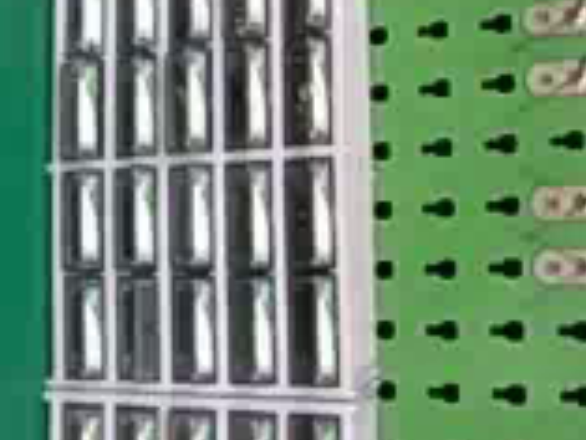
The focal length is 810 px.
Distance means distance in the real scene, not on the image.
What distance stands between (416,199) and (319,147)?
0.542ft

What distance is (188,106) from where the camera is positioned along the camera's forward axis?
0.56m

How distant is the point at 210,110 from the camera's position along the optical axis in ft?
1.85

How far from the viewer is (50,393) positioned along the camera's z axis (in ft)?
1.88

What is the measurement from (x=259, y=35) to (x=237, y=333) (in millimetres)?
206

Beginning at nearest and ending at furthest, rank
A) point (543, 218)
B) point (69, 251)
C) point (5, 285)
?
1. point (5, 285)
2. point (69, 251)
3. point (543, 218)

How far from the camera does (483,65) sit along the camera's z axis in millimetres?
683

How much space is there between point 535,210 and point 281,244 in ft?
0.76

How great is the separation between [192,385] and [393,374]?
19.8cm

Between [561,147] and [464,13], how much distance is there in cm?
13.6

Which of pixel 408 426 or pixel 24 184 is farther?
pixel 408 426

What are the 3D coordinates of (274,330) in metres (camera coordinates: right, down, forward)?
(-0.014, 0.074, 0.544)

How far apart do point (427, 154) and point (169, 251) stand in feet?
0.81

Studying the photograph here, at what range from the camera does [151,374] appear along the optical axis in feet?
1.83

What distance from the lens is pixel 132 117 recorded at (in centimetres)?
57.6

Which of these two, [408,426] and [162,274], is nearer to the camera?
[162,274]

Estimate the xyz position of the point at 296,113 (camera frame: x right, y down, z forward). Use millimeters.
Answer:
(1, -72, 554)

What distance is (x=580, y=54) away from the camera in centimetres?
66.7

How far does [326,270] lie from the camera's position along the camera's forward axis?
0.54 metres

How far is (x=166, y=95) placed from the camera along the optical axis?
569mm

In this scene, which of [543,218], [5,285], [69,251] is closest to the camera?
[5,285]

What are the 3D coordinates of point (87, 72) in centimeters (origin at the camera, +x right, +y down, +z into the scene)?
(-15.2, -10.9, 58.1)

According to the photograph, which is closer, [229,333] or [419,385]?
[229,333]
